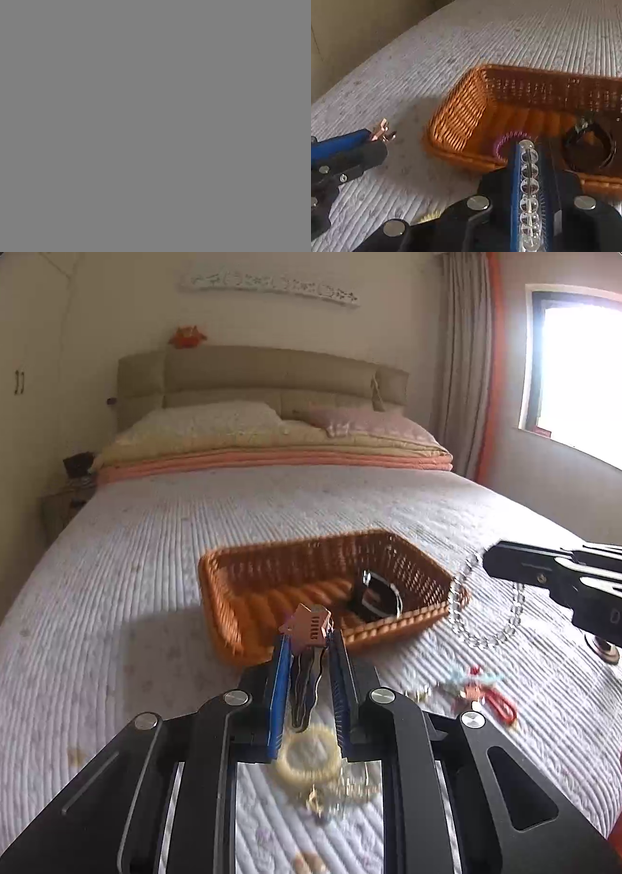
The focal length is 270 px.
Is the spot at pixel (435, 40) nearer to the point the photo was taken from than the spot at pixel (327, 65)? (Y/N)
Y
Compute the depth of the spot at pixel (588, 139) in camera coordinates.
31.2 cm
Compared to the spot at pixel (312, 108), how much farther from the lens is the spot at pixel (491, 41)?
10.4 cm
does the camera sit more than 70 cm from the spot at pixel (426, 83)
(Y/N)
N
